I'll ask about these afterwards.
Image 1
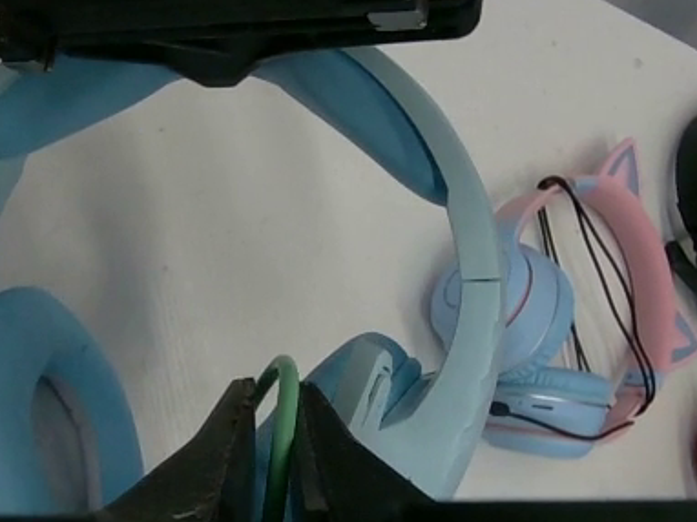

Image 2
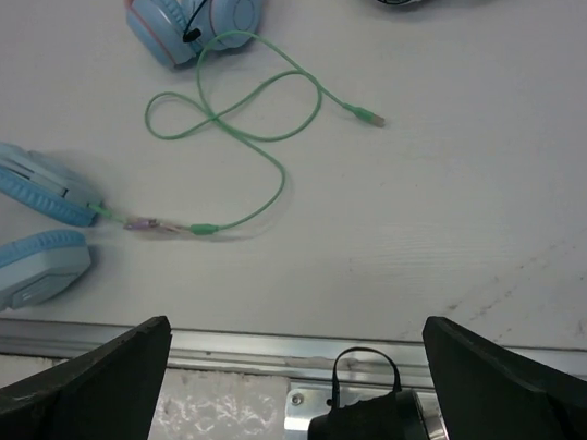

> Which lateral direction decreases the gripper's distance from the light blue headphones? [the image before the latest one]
left
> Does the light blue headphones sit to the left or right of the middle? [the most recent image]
left
